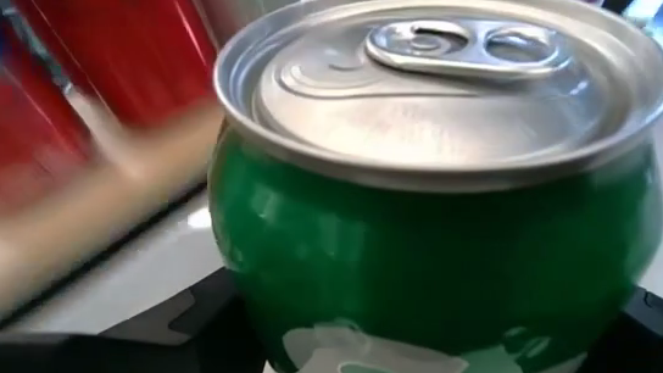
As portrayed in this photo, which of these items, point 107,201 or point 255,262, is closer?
point 255,262

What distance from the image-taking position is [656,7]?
1.501ft

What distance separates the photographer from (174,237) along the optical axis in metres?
0.392

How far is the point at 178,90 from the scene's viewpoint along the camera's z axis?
0.204 meters

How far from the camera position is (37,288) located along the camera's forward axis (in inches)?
6.49

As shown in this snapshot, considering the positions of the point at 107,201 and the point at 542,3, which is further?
the point at 107,201

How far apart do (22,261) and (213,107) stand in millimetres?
111

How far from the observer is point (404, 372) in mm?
60

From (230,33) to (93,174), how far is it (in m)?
0.102

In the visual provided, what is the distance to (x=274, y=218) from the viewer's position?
6.1cm

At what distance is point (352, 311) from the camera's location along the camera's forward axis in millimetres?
57

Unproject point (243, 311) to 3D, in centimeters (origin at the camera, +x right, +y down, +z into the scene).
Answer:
(-1.8, 2.5, 8.0)

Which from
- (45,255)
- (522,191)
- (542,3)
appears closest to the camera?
(522,191)

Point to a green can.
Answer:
(434, 200)

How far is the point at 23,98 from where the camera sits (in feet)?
0.570

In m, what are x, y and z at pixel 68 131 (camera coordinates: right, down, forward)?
(-0.126, -0.027, 0.193)

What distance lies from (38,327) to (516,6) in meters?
0.422

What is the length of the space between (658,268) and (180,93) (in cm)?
30.2
